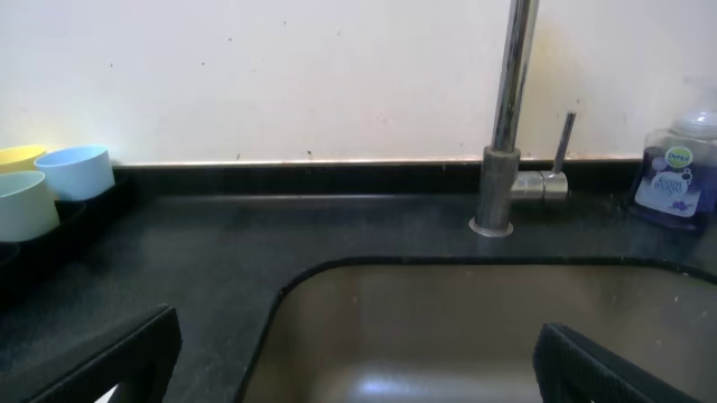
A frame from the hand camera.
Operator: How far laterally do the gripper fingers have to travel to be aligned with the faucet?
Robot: Relative to the jaws, the side-to-side position of the faucet is 154 mm to the right.
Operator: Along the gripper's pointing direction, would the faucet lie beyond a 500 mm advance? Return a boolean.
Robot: False
